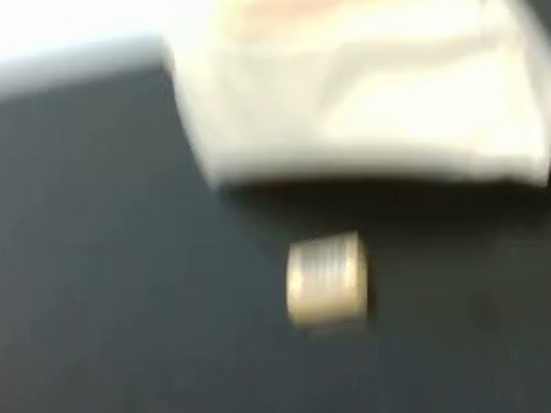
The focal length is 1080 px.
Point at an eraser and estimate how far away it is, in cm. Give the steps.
Location: (328, 278)
Opposite edges: (287, 286), (367, 274)
Size in the image = √((367 − 287)² + (286 − 274)²) = 81 px
Physical size ≈ 3.2 cm
Depth = focal length × physical size / size in the image = 1080 × 3.2 / 81 = 42.7 cm
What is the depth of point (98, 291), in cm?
45.5
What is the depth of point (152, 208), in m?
0.485
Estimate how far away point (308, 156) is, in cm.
46.9
